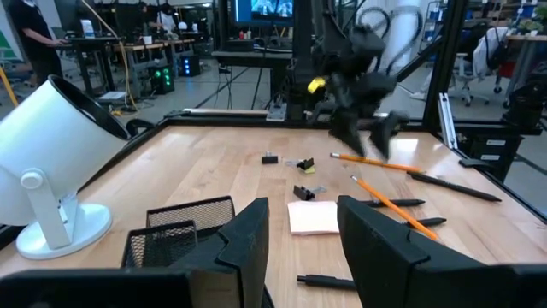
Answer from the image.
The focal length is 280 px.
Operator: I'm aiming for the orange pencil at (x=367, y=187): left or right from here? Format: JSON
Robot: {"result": "right"}
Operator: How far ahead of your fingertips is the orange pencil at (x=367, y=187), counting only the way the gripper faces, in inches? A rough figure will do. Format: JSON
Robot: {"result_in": 13}
